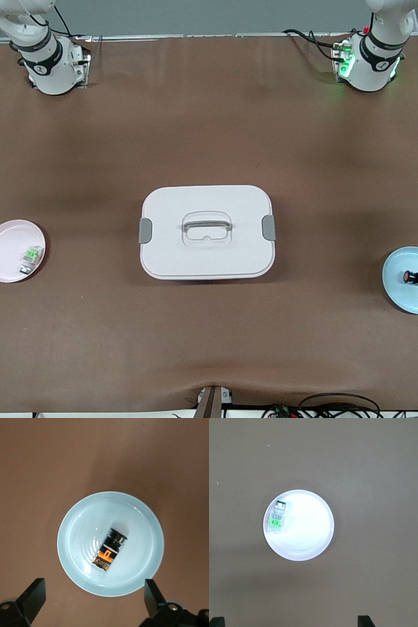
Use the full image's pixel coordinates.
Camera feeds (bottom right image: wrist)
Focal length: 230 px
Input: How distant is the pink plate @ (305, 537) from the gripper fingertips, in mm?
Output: 444 mm
